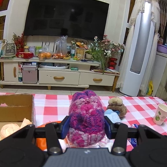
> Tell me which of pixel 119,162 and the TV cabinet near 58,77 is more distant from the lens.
The TV cabinet near 58,77
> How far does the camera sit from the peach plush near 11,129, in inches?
7.5 in
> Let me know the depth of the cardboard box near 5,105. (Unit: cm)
25.6 cm
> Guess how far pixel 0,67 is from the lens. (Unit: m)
1.166 m
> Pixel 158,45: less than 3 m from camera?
Yes
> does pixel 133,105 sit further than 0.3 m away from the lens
Yes
